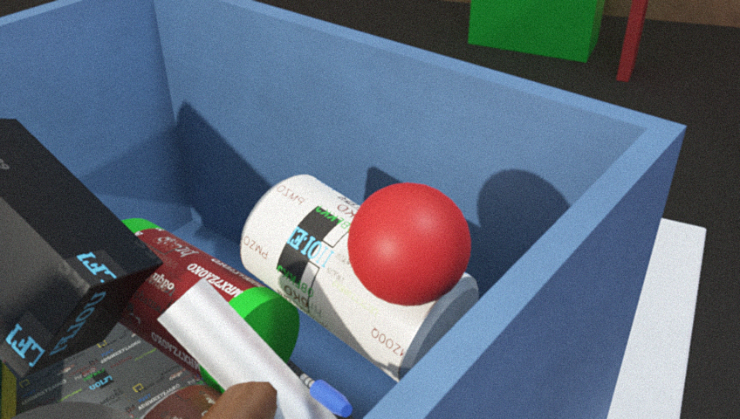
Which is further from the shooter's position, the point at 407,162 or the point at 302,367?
the point at 302,367

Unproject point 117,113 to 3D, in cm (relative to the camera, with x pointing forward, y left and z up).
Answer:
(55.5, 19.2, 7.3)

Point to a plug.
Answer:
[327,396]

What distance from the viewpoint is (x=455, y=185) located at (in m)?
0.439

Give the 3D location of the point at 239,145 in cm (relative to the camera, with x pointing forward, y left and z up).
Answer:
(56.0, 10.0, 4.9)

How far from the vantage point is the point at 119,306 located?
1.368 ft

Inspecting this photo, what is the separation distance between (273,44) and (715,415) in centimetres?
123.4

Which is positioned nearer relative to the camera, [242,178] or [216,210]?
[242,178]

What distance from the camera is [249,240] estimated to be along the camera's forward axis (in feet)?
1.303

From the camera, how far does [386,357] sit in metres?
0.358

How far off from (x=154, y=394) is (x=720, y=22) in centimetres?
308.7

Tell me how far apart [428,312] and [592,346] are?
0.083 m

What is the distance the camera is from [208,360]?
0.315m

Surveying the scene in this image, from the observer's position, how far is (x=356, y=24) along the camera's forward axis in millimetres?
3022

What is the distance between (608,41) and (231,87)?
2606 mm

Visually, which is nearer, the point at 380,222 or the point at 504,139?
the point at 380,222

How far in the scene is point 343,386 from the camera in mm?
498

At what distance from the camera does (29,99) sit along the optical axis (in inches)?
19.44
